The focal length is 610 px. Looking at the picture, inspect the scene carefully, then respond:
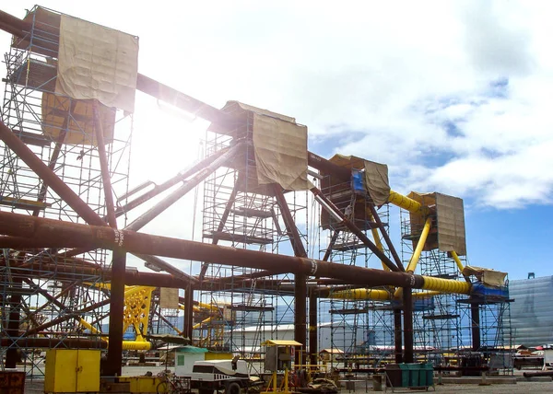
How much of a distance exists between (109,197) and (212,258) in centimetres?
553

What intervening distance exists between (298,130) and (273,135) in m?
2.07

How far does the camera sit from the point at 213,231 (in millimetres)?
34219

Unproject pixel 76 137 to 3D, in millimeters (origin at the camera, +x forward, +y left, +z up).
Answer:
(33094, 10908, 3250)

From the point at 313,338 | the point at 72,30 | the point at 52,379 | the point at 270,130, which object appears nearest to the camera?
the point at 52,379

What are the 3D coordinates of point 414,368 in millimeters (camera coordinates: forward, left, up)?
(32500, -7397, -9228)

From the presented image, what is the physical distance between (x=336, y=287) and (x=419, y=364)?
37.9 feet

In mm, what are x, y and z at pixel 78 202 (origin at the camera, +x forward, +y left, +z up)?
(24156, 7889, -239)

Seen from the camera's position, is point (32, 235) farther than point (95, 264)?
No

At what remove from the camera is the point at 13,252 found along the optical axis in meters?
32.5

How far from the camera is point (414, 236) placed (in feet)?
165

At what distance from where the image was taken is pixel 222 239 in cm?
3472

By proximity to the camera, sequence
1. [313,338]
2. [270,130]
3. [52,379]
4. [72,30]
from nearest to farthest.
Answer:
1. [52,379]
2. [72,30]
3. [270,130]
4. [313,338]

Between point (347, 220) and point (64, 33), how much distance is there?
1998cm

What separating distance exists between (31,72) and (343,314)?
84.5 ft

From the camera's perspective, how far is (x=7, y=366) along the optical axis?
36.2m

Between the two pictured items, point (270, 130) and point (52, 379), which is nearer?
point (52, 379)

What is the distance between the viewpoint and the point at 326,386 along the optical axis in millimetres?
27016

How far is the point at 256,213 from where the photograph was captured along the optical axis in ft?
120

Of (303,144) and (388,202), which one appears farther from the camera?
(388,202)

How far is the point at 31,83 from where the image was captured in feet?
93.4

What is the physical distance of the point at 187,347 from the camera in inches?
1176

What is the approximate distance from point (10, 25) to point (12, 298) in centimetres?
1725
